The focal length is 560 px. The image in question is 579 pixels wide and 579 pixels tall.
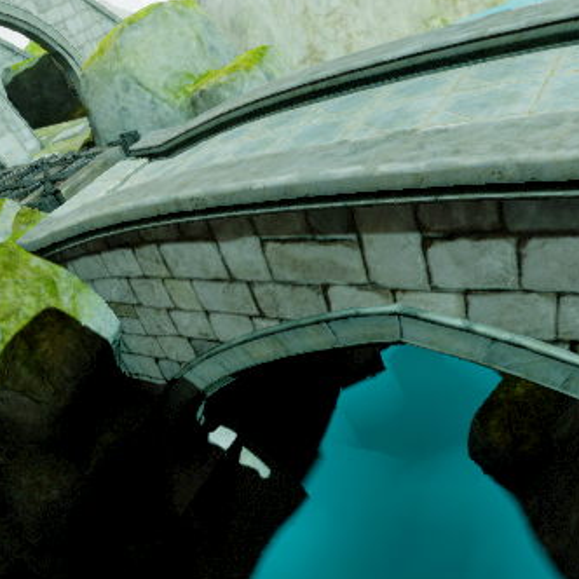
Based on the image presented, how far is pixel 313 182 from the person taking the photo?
476 cm

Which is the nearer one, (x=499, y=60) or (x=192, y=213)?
(x=192, y=213)

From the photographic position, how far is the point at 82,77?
11372 mm

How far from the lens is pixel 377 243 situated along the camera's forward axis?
504cm

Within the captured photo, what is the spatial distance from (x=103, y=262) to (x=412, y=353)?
12521mm

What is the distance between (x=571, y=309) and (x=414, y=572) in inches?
387

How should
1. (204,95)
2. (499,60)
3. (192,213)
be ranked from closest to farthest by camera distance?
(192,213)
(499,60)
(204,95)

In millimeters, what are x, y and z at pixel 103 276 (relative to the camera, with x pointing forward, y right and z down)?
(7404, -2573, -173)

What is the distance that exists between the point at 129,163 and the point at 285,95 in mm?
3525

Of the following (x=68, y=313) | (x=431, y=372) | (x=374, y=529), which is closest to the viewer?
(x=68, y=313)

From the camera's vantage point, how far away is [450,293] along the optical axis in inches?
198

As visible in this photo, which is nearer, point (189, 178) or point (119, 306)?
point (189, 178)

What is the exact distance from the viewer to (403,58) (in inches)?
280

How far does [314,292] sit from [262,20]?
40663mm

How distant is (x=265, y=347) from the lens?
663 centimetres

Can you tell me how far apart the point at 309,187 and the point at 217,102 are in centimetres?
648

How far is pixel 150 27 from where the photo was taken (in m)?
11.1

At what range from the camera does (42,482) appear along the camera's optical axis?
742cm

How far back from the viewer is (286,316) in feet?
20.2

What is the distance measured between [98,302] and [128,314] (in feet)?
1.54

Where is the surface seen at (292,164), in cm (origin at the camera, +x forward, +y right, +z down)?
(513, -2, -109)

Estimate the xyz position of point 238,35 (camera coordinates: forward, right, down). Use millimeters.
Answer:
(42062, -4071, -18269)

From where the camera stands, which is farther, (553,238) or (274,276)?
(274,276)
